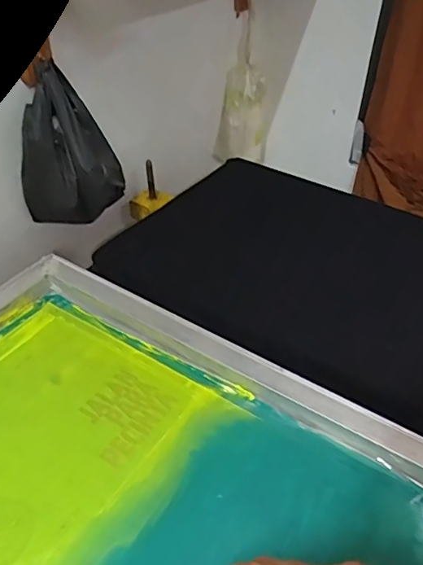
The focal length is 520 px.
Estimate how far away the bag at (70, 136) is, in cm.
80.1
